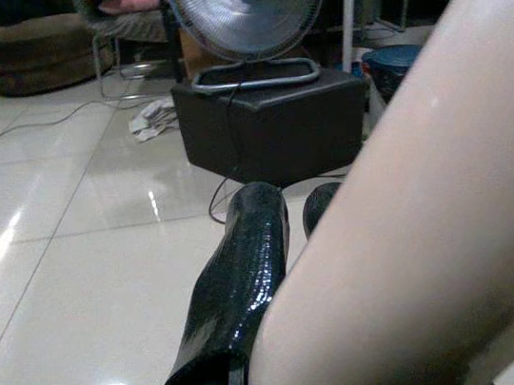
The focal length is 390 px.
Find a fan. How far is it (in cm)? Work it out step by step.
Location: (247, 6)
Opposite edges: (180, 23), (312, 23)
Span in the image = 312 - 180 = 132 px
Real span ≈ 35.7 cm
Depth = focal length · real span / span in the image = 390 · 35.7 / 132 = 105.5 cm
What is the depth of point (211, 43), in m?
1.034
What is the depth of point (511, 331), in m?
0.060
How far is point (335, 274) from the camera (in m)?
0.068
